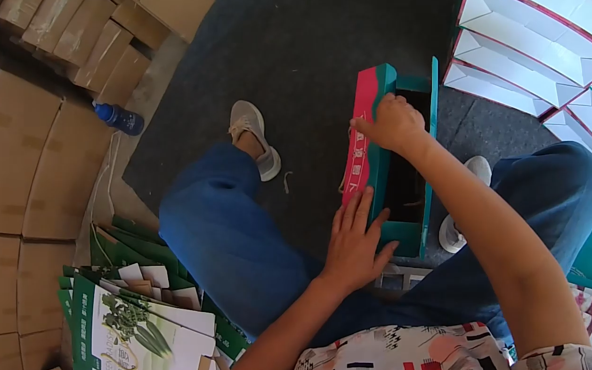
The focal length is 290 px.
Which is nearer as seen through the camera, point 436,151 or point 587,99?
point 436,151

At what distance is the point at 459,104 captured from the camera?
0.681 m

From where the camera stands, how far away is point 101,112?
76.9cm

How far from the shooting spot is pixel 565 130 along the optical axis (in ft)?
1.776

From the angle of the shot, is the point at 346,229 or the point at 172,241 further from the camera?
the point at 346,229

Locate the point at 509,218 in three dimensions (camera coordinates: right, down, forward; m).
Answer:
(0.207, 0.034, 0.226)

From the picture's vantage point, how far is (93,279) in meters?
0.615

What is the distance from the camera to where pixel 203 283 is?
380mm

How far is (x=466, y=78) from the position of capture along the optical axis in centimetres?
63.3

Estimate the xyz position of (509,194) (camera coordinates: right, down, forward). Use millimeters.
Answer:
(292, 15, 321)

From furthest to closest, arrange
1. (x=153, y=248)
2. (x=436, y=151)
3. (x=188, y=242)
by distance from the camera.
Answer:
(x=153, y=248) > (x=188, y=242) > (x=436, y=151)

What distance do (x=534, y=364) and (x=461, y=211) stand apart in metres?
0.181

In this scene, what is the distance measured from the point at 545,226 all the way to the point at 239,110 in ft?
2.525

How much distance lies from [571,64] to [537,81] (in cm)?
13.9

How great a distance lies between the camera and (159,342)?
61.2 cm

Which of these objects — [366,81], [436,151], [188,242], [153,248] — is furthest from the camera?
[153,248]

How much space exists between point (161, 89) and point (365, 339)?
1030 mm

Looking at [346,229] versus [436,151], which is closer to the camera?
[436,151]

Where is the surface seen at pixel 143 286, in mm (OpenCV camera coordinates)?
(-409, 262, 656)

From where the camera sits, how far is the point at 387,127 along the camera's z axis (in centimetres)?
36.4

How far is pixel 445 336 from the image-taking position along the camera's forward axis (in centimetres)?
25.8

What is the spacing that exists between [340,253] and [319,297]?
7.1cm

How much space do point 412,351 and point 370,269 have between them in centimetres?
14.7
